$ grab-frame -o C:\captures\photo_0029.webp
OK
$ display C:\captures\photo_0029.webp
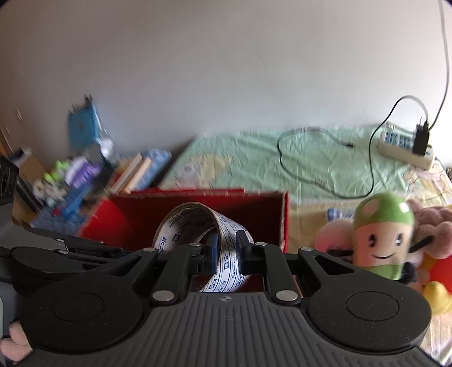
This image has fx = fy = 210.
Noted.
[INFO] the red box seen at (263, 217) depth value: 0.270 m
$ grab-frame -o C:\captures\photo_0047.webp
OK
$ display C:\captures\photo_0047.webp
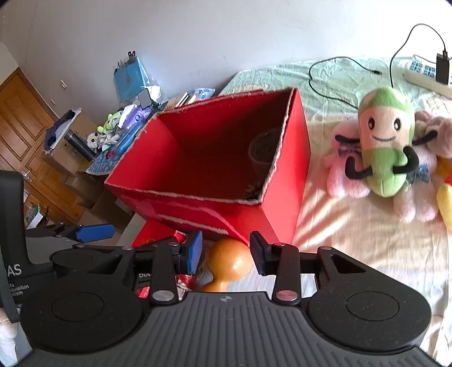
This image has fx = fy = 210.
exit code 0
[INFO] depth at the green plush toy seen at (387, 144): 0.180 m
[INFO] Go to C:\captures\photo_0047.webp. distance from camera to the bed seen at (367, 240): 0.218 m
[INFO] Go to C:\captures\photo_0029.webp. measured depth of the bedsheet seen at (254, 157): 0.544 m
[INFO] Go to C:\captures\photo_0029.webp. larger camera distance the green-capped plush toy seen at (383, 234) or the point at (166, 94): the point at (166, 94)
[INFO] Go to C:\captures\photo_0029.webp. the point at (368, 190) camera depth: 0.367 m
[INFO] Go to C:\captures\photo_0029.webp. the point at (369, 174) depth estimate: 0.400 m
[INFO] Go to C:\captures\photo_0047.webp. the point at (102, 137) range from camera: 0.957 m
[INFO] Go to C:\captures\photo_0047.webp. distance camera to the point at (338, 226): 0.249 m
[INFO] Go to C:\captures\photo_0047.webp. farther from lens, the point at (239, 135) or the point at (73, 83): the point at (73, 83)
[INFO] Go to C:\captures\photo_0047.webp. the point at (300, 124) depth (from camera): 0.271 m
